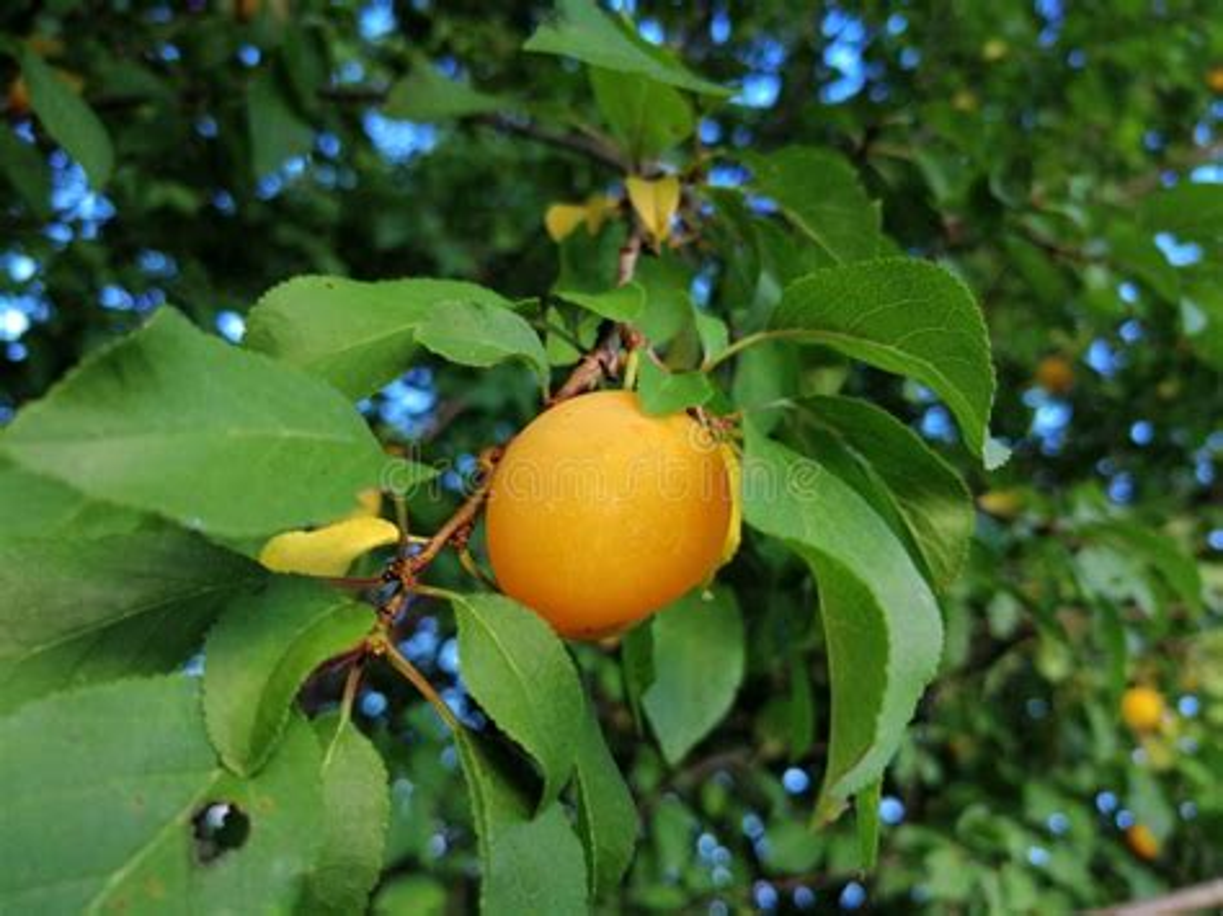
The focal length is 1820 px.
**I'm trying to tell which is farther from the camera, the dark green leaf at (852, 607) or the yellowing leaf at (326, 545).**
Checking the dark green leaf at (852, 607) against the yellowing leaf at (326, 545), the farther from the camera turns out to be the yellowing leaf.

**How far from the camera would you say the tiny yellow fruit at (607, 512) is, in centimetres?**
Looking through the camera, the tiny yellow fruit at (607, 512) is about 20.6 centimetres away.

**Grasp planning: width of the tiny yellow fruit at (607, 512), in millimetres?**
From the image, the width of the tiny yellow fruit at (607, 512) is estimated at 30 millimetres.

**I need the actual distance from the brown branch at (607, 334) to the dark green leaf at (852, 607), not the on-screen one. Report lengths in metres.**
The estimated distance from the dark green leaf at (852, 607) to the brown branch at (607, 334) is 0.070 metres.

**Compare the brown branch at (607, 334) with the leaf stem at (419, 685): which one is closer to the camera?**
From the camera's viewpoint, the closer of the brown branch at (607, 334) and the leaf stem at (419, 685) is the leaf stem.

